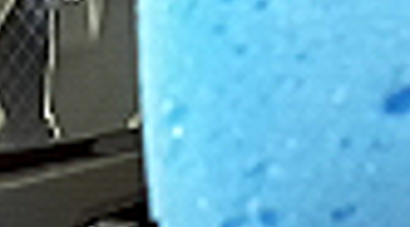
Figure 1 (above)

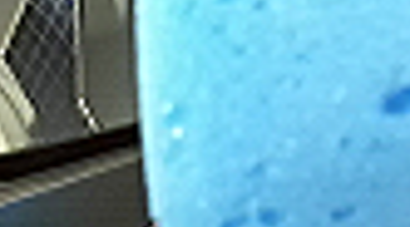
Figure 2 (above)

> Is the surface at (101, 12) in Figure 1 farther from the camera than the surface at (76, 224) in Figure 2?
yes
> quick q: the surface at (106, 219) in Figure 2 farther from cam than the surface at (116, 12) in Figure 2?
no
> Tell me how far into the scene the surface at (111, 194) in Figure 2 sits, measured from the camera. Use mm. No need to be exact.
roughly 179 mm
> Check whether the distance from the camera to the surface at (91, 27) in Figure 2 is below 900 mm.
yes
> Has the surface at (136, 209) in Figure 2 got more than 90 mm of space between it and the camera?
yes
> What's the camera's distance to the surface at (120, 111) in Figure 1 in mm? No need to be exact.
roughly 582 mm
